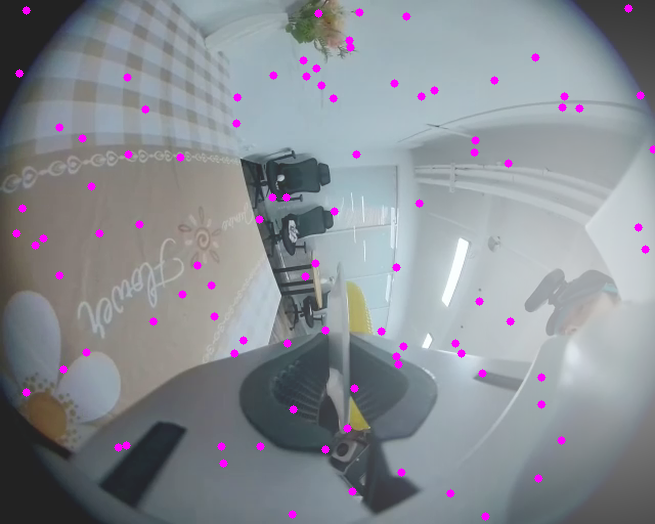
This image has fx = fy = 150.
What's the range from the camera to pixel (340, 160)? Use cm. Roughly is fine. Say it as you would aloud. two hundred eighteen centimetres
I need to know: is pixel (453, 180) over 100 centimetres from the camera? yes
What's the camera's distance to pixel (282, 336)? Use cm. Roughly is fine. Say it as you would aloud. two hundred forty-four centimetres
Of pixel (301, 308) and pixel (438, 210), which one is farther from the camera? pixel (301, 308)
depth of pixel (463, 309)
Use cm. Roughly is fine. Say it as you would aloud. two hundred fifty-nine centimetres
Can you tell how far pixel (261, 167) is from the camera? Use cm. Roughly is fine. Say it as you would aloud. two hundred eleven centimetres
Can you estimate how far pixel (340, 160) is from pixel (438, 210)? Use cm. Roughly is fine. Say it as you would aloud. two hundred twelve centimetres
